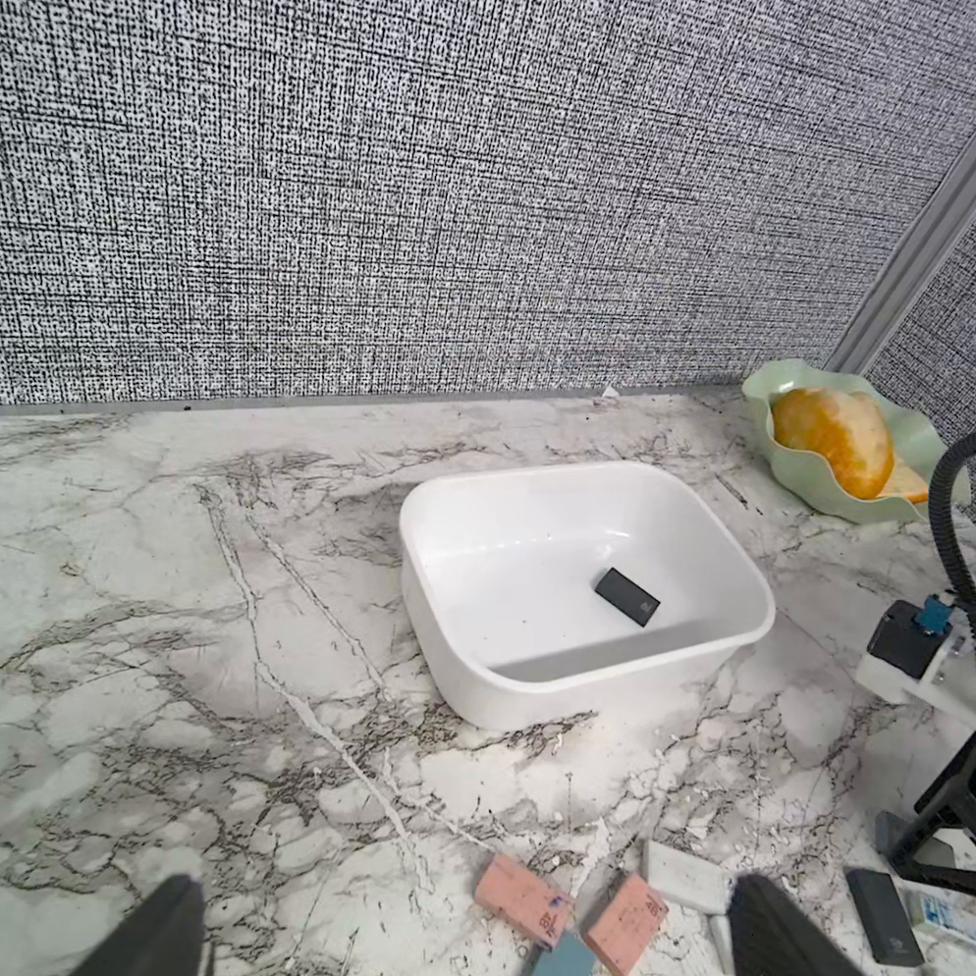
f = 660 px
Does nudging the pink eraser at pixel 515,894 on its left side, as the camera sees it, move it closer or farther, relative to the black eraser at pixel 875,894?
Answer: closer
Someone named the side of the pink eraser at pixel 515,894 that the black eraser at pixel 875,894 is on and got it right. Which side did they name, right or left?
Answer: right
